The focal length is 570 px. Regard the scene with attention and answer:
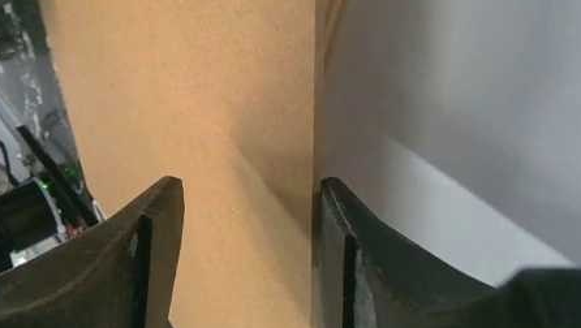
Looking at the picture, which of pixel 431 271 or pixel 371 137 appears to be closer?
pixel 431 271

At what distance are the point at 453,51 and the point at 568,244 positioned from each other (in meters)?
0.056

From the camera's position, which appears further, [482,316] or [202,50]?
[202,50]

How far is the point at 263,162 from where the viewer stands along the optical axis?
18.0 centimetres

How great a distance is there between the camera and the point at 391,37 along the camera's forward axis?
0.516 feet

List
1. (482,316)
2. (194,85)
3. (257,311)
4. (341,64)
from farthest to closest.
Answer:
(257,311)
(194,85)
(341,64)
(482,316)

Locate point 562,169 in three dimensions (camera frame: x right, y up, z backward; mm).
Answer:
(64, -1, -136)

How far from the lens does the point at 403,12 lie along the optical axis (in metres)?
0.150

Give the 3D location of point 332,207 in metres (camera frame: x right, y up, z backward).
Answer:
(0.009, -0.009, -0.118)

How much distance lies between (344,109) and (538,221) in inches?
2.69

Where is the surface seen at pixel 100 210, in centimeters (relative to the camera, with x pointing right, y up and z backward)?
(-15.2, -3.7, -45.0)

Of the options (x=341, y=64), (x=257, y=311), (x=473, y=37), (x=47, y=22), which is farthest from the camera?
(x=47, y=22)

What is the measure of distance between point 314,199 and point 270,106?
0.098 ft

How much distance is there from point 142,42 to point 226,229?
3.38 inches

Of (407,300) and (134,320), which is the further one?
(134,320)

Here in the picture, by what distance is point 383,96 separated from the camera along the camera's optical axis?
0.557 feet

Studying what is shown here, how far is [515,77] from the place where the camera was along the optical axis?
5.27 inches

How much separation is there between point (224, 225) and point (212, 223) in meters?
0.012

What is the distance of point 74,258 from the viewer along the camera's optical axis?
89 mm

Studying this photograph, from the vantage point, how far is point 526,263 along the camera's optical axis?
0.512ft

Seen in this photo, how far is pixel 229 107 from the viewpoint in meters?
0.187

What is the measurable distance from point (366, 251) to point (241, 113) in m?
0.098

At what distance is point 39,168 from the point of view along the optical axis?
59.9 centimetres
